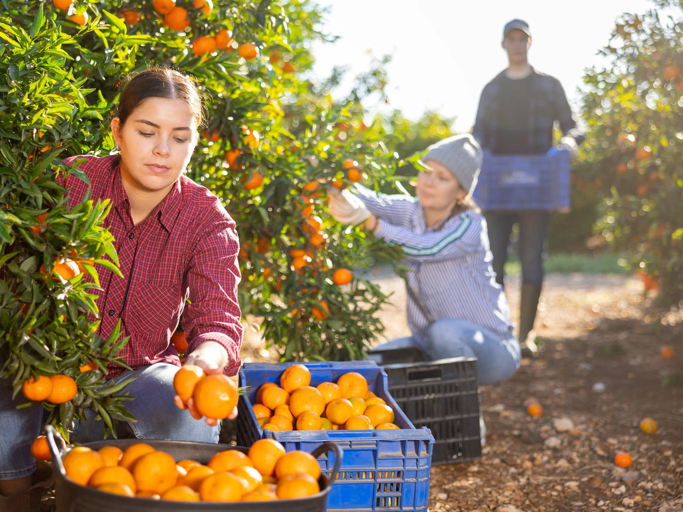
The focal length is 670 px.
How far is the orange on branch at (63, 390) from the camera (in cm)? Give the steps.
Endpoints: (47, 400), (73, 379)
Physical size ≈ 8.4 cm
Apparent size = √((73 - 47)² + (400 - 379)²) = 33 px
Distance from the camera = focal length · physical size / apparent size = 670 · 8.4 / 33 = 170.5 cm
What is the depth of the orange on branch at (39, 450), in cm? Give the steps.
Endpoints: (41, 435), (42, 460)
Physical size ≈ 6.9 cm
Apparent size = √((42 - 41)² + (460 - 435)²) = 25 px
Distance from the camera = focal length · physical size / apparent size = 670 · 6.9 / 25 = 184.9 cm
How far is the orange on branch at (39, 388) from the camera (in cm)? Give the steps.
Endpoints: (22, 388), (52, 388)
Physical size ≈ 7.4 cm
Apparent size = 52 - 22 = 30 px
Distance from the camera = focal length · physical size / apparent size = 670 · 7.4 / 30 = 165.3 cm
